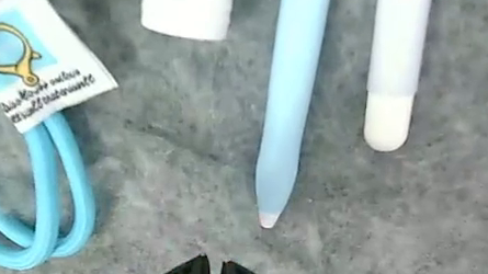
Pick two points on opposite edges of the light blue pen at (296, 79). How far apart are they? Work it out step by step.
Actual size ≈ 1.1 cm
Opposite edges: (269, 75), (314, 82)
Size in pixels = √((314 - 269)² + (82 - 75)²) = 46 px
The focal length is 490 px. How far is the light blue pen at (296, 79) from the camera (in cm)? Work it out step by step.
Depth = focal length × actual size / size in pixels = 490 × 1.1 / 46 = 11.7 cm
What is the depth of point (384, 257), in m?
0.152
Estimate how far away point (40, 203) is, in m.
0.139
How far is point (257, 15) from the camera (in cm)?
12.4
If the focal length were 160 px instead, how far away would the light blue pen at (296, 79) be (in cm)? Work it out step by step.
Depth = focal length × actual size / size in pixels = 160 × 1.1 / 46 = 3.8 cm
